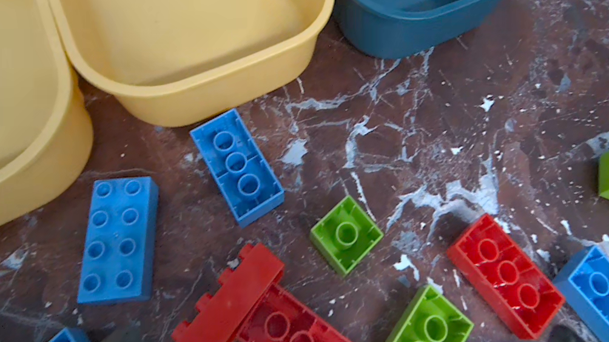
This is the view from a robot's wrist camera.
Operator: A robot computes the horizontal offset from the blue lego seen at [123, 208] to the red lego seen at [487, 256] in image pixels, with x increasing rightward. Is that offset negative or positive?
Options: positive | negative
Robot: positive
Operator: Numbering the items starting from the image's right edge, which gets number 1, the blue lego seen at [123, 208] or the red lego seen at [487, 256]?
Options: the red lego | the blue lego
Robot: the red lego
